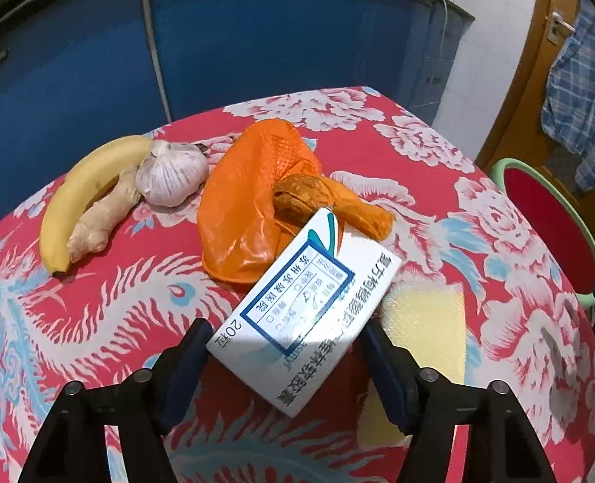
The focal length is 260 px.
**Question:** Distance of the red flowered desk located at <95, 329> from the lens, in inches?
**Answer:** 5 in

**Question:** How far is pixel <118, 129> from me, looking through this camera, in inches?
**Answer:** 12 in

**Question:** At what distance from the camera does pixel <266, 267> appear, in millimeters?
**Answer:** 131 mm

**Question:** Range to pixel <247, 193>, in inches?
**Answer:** 6 in

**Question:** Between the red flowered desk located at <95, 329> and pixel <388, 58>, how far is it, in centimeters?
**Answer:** 86 cm

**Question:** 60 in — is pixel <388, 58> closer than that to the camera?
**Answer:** yes

